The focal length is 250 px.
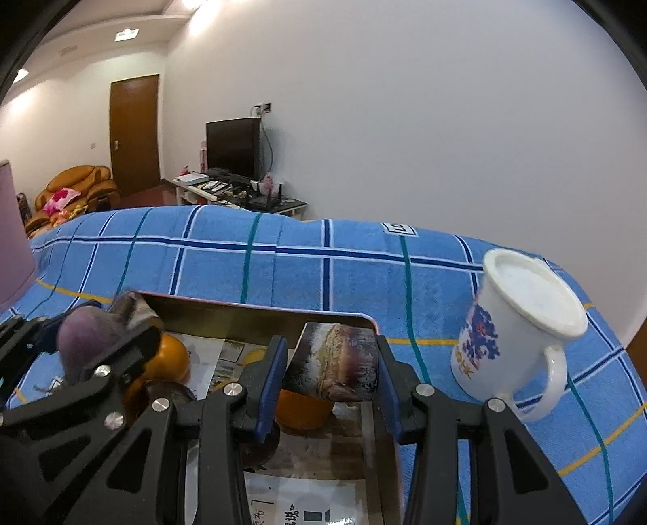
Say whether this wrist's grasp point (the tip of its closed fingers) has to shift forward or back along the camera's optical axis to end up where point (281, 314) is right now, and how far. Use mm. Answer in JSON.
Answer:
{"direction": "forward", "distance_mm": 34}

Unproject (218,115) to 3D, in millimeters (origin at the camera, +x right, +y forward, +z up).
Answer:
(-999, 1774, 1506)

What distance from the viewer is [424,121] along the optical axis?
2.824 feet

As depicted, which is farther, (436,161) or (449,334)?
(436,161)

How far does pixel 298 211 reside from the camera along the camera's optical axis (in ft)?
4.94

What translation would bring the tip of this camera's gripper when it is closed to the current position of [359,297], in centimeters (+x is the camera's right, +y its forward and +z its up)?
(2.8, 9.4, 1.9)

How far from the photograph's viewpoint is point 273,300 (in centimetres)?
22.1

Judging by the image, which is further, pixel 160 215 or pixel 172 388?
pixel 160 215

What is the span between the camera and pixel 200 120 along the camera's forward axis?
2.00 meters

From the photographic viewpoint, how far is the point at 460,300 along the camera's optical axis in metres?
0.23

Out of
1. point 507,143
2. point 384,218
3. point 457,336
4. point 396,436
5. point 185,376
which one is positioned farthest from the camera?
point 384,218

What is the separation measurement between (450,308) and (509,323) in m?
0.10

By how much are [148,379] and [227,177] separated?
1931 millimetres

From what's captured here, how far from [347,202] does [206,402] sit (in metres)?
1.33

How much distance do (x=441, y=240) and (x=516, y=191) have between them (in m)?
0.84

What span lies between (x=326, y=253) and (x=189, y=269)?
0.456 ft

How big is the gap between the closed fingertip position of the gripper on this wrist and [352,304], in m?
0.10

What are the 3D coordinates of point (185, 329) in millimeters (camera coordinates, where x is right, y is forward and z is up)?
(-117, 180, -43)

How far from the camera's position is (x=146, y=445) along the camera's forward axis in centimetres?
4.8

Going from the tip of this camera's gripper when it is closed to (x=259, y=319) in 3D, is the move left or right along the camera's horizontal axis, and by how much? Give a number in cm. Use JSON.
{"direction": "left", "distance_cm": 4.8}

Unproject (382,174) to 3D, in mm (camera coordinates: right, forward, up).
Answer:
(270, 1111, 504)

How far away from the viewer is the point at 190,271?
0.734 ft

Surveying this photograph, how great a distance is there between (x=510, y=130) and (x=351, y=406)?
1074 mm

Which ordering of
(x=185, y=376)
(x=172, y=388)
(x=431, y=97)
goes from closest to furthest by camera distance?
(x=172, y=388), (x=185, y=376), (x=431, y=97)

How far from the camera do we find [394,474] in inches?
3.29

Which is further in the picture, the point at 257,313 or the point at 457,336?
the point at 457,336

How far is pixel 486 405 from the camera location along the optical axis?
2.49 inches
